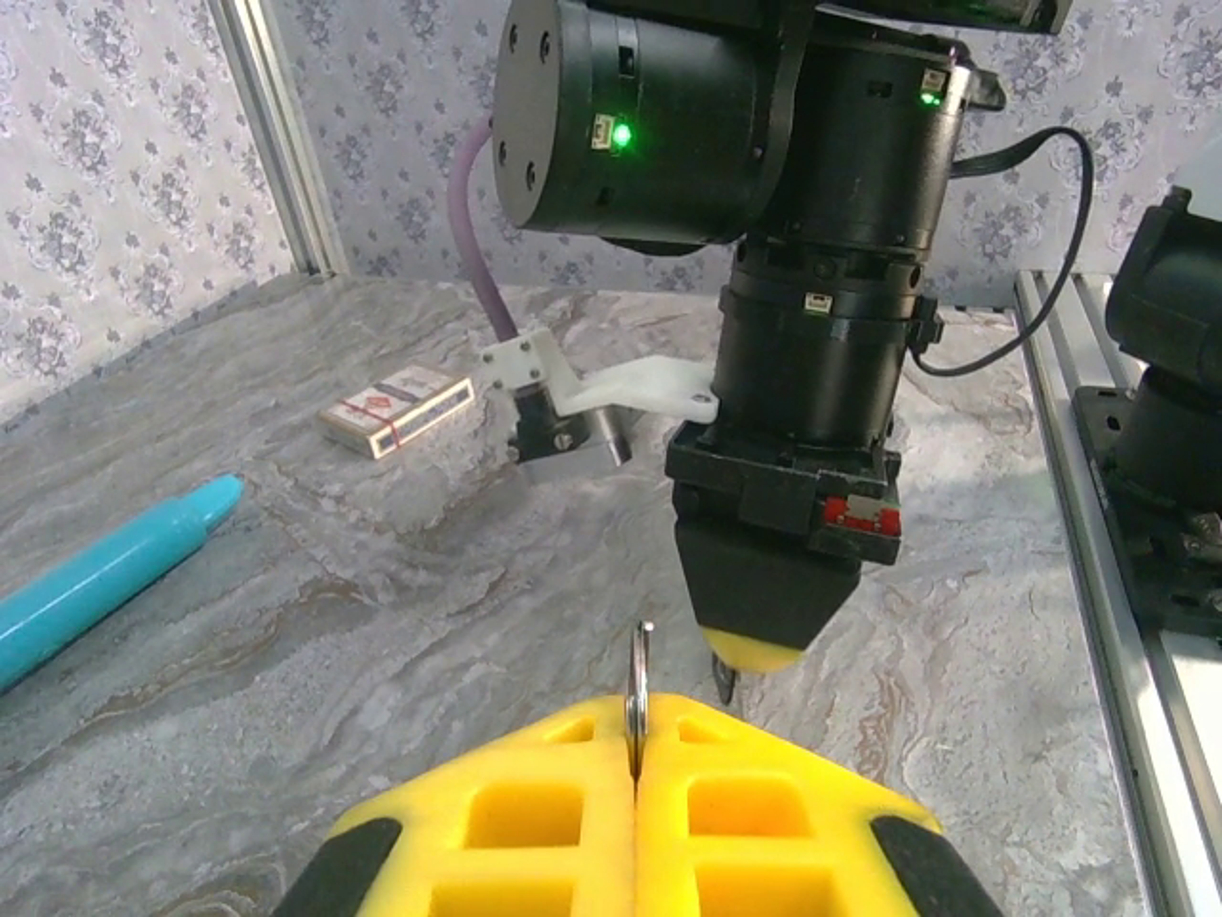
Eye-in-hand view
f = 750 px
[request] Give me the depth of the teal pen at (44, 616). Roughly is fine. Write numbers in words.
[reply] fourteen inches
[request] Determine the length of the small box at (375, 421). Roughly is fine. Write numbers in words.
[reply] four inches
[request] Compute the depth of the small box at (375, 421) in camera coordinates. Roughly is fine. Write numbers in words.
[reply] nineteen inches
